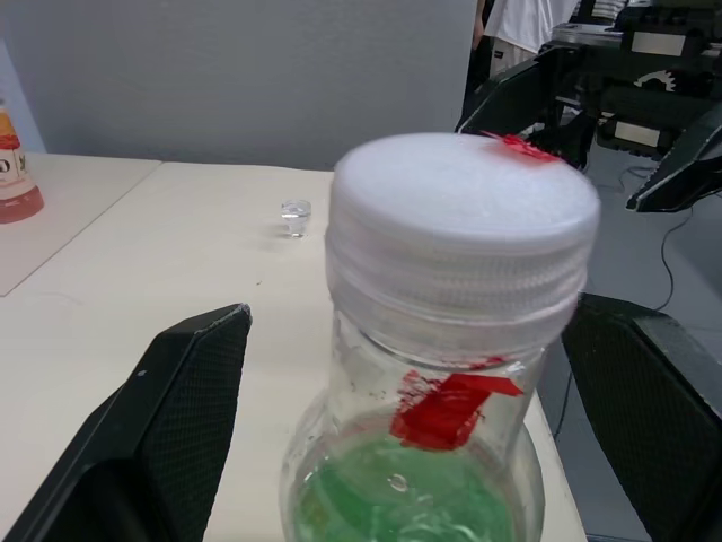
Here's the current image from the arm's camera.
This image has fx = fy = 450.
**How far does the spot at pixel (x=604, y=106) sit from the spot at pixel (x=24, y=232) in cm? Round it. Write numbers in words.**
forty-eight centimetres

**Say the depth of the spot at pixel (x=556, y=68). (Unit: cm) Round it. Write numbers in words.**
twenty centimetres

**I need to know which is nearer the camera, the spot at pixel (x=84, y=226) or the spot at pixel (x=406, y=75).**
the spot at pixel (x=84, y=226)

